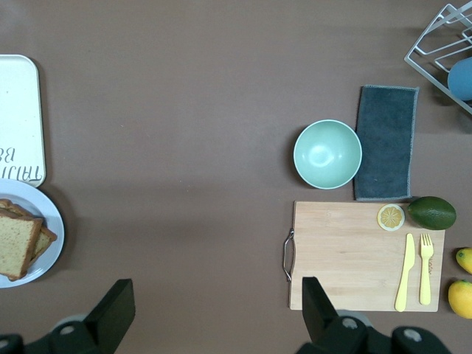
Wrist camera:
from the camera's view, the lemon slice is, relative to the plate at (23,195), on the right.
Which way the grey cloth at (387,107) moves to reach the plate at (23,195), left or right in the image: left.
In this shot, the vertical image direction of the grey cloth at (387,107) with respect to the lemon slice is up.
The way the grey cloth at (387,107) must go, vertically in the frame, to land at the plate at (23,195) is down.
